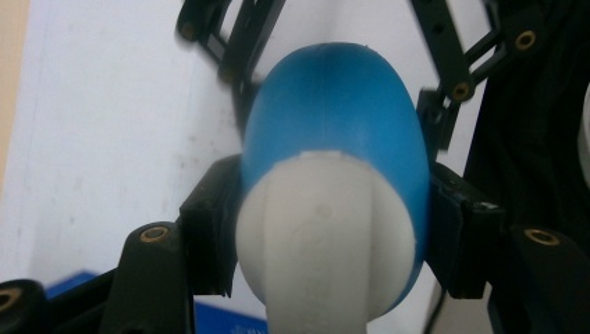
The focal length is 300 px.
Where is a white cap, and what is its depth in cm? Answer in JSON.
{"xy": [326, 241], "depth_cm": 6.2}
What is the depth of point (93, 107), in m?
0.34
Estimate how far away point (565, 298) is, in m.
0.05
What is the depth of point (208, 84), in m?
0.33
